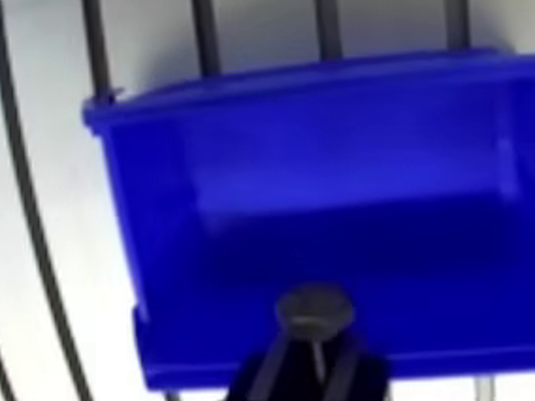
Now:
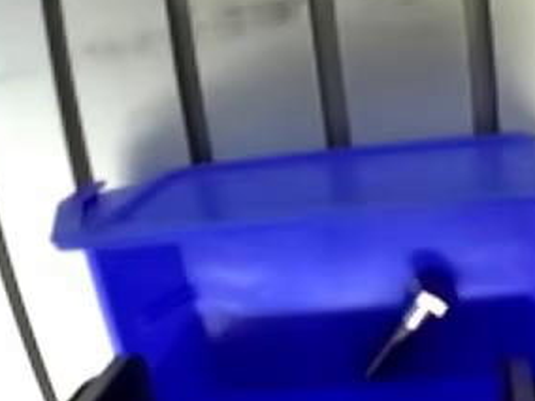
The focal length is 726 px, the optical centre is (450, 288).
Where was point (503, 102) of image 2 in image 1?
[474, 24]
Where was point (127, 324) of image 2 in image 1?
[134, 204]
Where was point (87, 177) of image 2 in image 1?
[105, 90]
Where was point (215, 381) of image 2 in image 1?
[212, 274]
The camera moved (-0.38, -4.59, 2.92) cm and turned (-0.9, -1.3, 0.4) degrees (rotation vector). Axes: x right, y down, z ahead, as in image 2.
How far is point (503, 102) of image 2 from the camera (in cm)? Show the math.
Match in image 1: (474, 24)
Lens distortion: too large to triangulate
Depth by eye ≈ 23.6 cm
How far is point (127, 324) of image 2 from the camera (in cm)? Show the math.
Match in image 1: (134, 204)
Lens distortion: too large to triangulate
Depth by eye ≈ 23.5 cm
